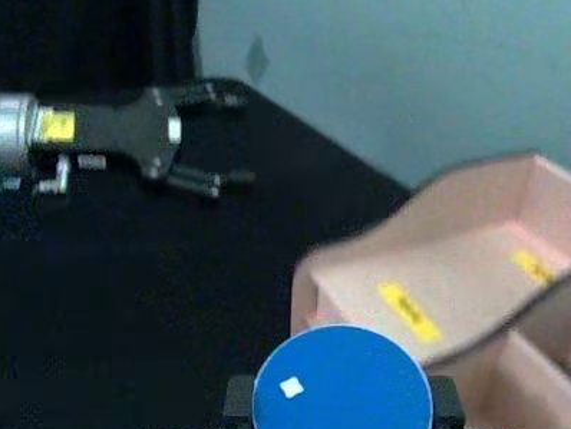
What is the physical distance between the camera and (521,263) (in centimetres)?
36.8

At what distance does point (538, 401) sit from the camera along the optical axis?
0.267 metres

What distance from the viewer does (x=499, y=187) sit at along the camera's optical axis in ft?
1.275

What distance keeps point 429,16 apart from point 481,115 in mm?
110

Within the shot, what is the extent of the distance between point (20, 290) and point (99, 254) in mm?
70

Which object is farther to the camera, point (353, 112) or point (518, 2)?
point (353, 112)

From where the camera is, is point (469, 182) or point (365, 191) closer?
point (469, 182)

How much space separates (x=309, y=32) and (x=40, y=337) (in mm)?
490

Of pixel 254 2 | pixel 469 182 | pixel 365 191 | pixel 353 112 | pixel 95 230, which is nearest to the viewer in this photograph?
pixel 469 182

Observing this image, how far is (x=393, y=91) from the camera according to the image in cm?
61.0

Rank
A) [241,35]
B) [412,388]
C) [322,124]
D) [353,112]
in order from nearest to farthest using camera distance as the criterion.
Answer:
[412,388] → [353,112] → [322,124] → [241,35]

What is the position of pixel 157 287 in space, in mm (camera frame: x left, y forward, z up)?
(105, 469, -60)

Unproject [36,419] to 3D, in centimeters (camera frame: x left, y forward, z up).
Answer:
(15.4, 35.6, -12.8)

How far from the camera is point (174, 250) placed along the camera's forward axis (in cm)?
51.3

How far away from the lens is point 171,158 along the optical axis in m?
0.390

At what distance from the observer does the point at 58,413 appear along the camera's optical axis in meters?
0.361

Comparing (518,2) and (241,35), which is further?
(241,35)

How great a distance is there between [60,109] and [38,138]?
3.0 cm

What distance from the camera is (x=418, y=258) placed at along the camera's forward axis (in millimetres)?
369

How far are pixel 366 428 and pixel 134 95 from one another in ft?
2.594

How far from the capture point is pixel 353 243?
0.359m

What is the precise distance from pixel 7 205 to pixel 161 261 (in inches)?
7.35

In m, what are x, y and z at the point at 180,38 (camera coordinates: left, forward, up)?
(0.182, 0.993, 0.307)
